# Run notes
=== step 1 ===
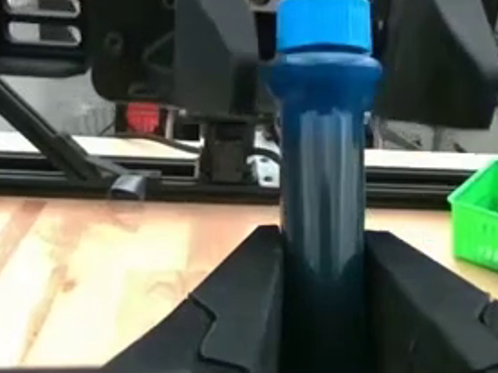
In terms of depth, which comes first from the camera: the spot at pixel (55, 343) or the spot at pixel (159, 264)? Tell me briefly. It's the spot at pixel (55, 343).
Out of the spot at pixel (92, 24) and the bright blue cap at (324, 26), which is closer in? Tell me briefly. Should be the bright blue cap at (324, 26).
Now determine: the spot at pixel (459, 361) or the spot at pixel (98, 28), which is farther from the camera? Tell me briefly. The spot at pixel (98, 28) is deeper.
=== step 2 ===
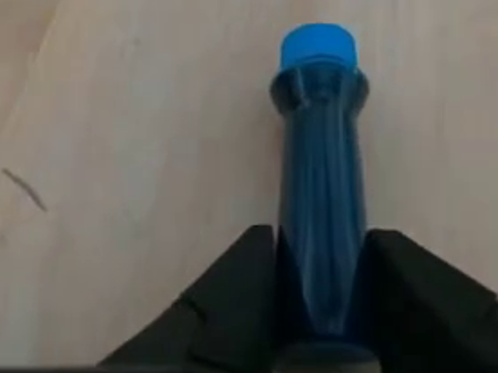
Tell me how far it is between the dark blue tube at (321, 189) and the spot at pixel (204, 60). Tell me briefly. roughly 4.9 centimeters
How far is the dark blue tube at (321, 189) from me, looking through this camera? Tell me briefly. I'd say 10.3 centimeters.
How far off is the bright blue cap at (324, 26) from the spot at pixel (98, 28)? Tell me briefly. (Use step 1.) About 8.2 centimeters apart.
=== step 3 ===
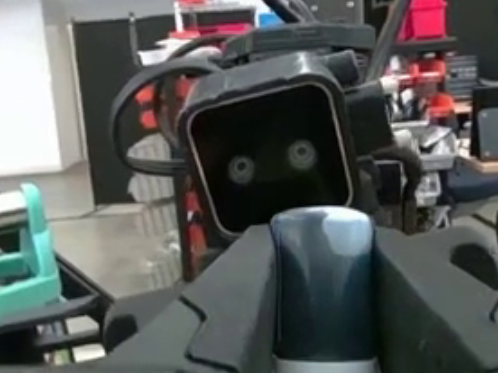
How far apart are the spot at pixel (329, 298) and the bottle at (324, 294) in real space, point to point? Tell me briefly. It comes to 0.1 centimeters.
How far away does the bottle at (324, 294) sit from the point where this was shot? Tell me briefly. About 8.8 centimeters from the camera.
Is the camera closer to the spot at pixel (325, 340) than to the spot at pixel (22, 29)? Yes
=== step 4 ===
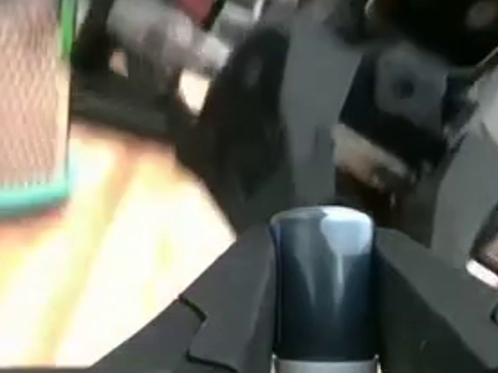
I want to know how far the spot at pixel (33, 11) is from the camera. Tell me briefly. Depth: 38.7 centimeters.
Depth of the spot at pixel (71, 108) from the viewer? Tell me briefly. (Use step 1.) 316.6 centimeters from the camera.
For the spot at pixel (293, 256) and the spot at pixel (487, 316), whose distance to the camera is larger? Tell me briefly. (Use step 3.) The spot at pixel (293, 256) is deeper.
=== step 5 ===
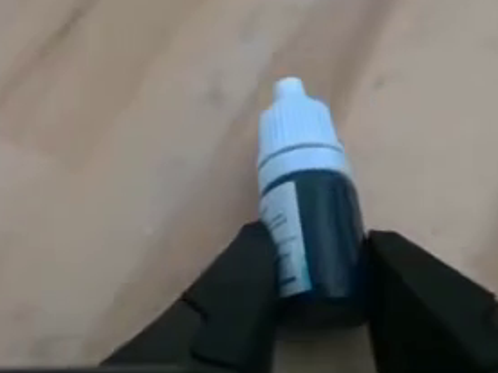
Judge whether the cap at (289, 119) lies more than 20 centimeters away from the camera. No
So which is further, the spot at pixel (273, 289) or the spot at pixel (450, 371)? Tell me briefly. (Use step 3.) The spot at pixel (273, 289) is farther.
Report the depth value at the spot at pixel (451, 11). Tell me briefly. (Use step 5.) Roughly 15.1 centimeters from the viewpoint.
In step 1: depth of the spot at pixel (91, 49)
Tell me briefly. About 16.2 centimeters.
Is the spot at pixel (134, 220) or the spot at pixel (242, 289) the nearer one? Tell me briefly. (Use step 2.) The spot at pixel (242, 289), it seems.
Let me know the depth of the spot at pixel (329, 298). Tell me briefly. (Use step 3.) It's 8.8 centimeters away.
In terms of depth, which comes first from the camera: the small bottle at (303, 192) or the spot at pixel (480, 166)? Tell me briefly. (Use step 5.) The small bottle at (303, 192) is nearer.
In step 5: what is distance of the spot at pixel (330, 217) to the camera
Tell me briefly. I'd say 10.1 centimeters.
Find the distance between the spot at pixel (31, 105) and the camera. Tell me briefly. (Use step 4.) Close to 42.4 centimeters.
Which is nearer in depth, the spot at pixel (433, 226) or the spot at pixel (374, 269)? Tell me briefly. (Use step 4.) It looks like the spot at pixel (374, 269) is nearer.
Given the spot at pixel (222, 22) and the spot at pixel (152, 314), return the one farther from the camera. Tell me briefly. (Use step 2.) That's the spot at pixel (222, 22).
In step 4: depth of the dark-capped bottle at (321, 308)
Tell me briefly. The depth is 9.0 centimeters.
